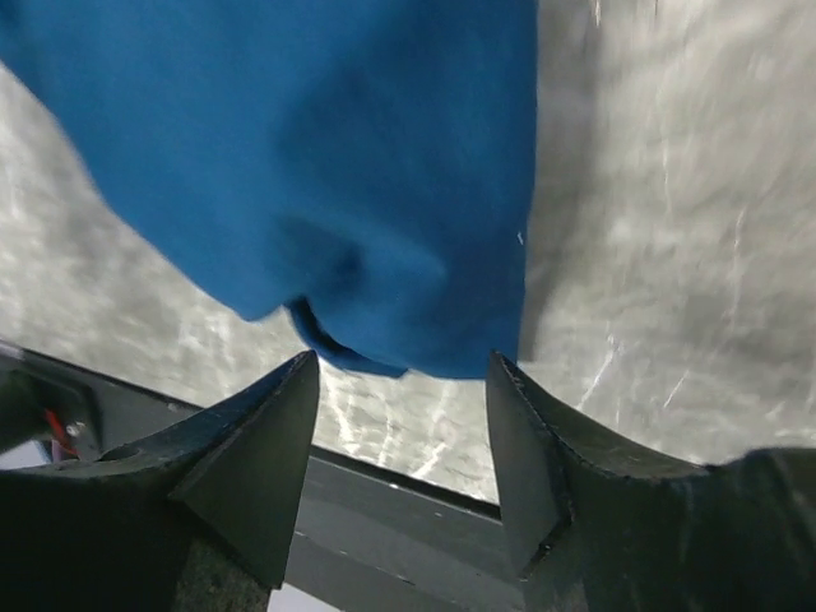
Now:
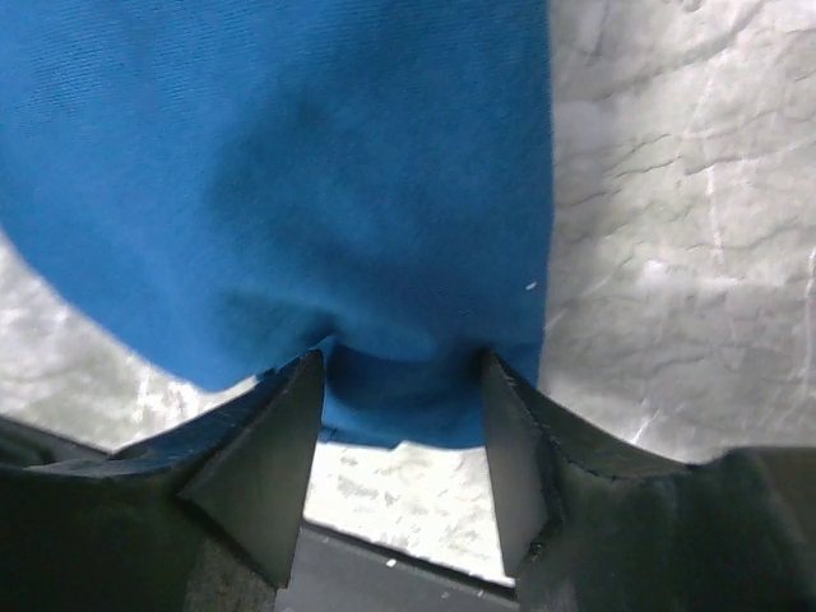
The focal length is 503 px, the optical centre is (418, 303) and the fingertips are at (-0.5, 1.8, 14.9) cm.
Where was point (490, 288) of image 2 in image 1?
[489, 234]
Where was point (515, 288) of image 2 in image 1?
[506, 238]
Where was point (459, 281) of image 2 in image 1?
[465, 226]
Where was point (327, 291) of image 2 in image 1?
[357, 228]
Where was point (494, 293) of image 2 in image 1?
[488, 242]
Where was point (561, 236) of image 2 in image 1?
[548, 196]
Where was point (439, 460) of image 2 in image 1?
[439, 391]
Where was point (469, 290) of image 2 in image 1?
[473, 234]
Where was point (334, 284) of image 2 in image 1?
[363, 223]
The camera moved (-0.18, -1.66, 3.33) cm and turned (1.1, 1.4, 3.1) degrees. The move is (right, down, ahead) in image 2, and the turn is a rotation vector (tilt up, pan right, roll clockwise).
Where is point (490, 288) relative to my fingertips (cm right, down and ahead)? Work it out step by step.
In image 1: (489, 234)
Lens distortion: small
Without the rotation = (489, 234) rotated by (-1.1, -1.4, -3.1) degrees = (473, 241)
Parallax in y = 241 − 288 = -47 px
Pixels from centre = 241 − 303 = -62 px
Depth = (focal length × move down − pixels from centre × move ahead) ÷ parallax = (503 × (-1.66) − (-62) × 3.33) ÷ (-47) = (-834.98 − (-206.46)) ÷ (-47) = -628.52 ÷ (-47) = 13.4 cm
Right of the camera = (x − centre x) × depth ÷ focal length = (490 − 418) × 13.4 ÷ 503 = 1.9 cm
Down from the camera = (y − centre y) × depth ÷ focal length = (288 − 303) × 13.4 ÷ 503 = -0.4 cm
Offset = (right, down, depth) − fingertips = (1.9, -0.4, 13.4) − (-0.5, 1.8, 14.9) = (2.4, -2.2, -1.5) cm
If I closed now, would that point be between the fingertips? no
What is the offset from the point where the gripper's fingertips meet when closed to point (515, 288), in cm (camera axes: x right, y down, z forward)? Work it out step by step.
In image 1: (506, 238)
Lens distortion: small
Without the rotation = (506, 238) rotated by (-1.1, -1.4, -3.1) degrees = (490, 244)
Parallax in y = 244 − 288 = -44 px
Pixels from centre = 244 − 303 = -59 px
Depth = (focal length × move down − pixels from centre × move ahead) ÷ parallax = (503 × (-1.66) − (-59) × 3.33) ÷ (-44) = (-834.98 − (-196.47)) ÷ (-44) = -638.51 ÷ (-44) = 14.5 cm
Right of the camera = (x − centre x) × depth ÷ focal length = (515 − 418) × 14.5 ÷ 503 = 2.8 cm
Down from the camera = (y − centre y) × depth ÷ focal length = (288 − 303) × 14.5 ÷ 503 = -0.4 cm
Offset = (right, down, depth) − fingertips = (2.8, -0.4, 14.5) − (-0.5, 1.8, 14.9) = (3.3, -2.2, -0.4) cm
If I closed now, would that point be between the fingertips? maybe
